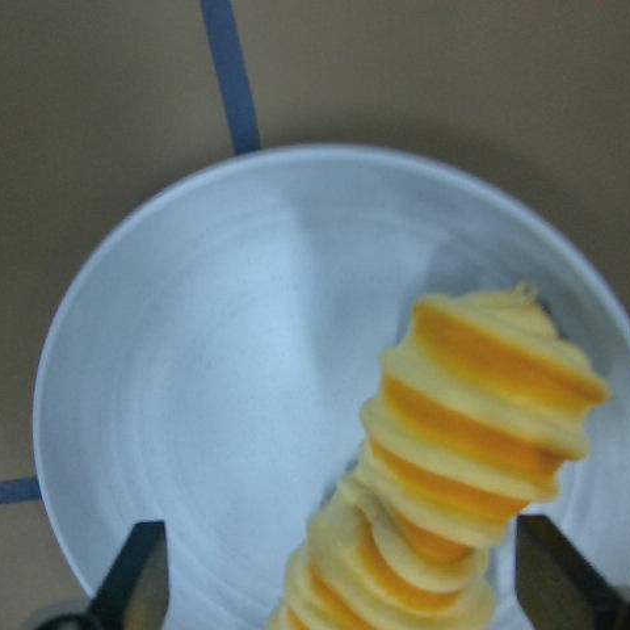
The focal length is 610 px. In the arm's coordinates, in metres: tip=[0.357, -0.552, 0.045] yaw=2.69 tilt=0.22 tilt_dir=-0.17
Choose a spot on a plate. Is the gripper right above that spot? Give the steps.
Plate: pixel (218, 335)
Spot straight below the gripper: (349, 491)
Offset right in the image ≈ -0.050 m
Offset up in the image ≈ 0.041 m
Image right, in the arm's axes = (cos(yaw), sin(yaw)) = (cos(2.69), sin(2.69)) = (-0.900, 0.436)
Image up, in the arm's axes = (-sin(yaw), cos(yaw)) = (-0.436, -0.900)
Move = offset right * image right + offset up * image up = -0.050 * (-0.900, 0.436) + 0.041 * (-0.436, -0.900) = (0.027, -0.059) m
Target = tip + move = (0.357, -0.552) + (0.027, -0.059) = (0.384, -0.611) m
Distance to move = sqrt(0.027^2 + (-0.059)^2) = 0.065 m
Lined up (within 0.02 m)? 0.065 >= 0.02, so no
